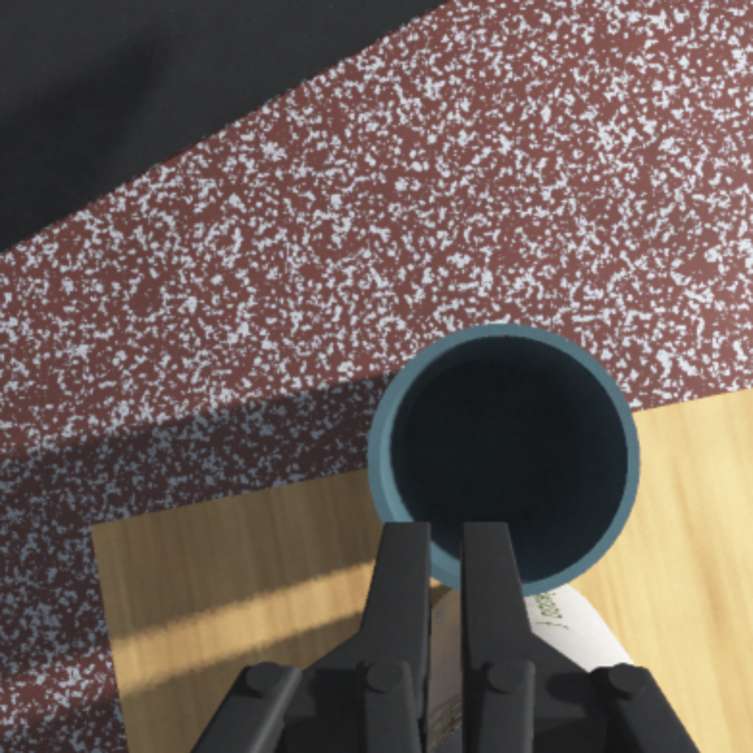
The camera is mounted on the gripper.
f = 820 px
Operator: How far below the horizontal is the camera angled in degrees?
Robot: 85°.
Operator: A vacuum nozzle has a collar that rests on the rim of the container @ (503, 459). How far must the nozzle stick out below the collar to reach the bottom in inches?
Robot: 3.5 inches.
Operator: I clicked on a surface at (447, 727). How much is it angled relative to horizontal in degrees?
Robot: 89°.
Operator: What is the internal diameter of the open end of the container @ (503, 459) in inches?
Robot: 2.1 inches.
